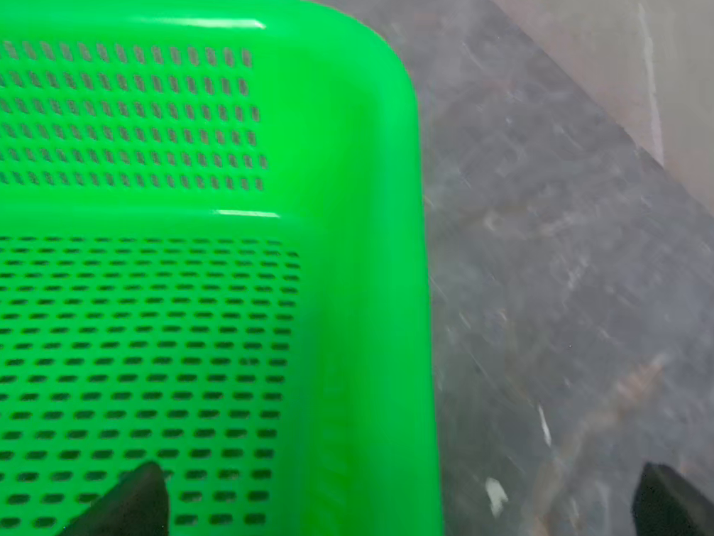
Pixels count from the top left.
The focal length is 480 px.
(1) What's the left-right and up-down distance between where the gripper is pointing and the green basket at (365, 229)? Use centimetres.
Solution: left: 1.4 cm and up: 2.7 cm
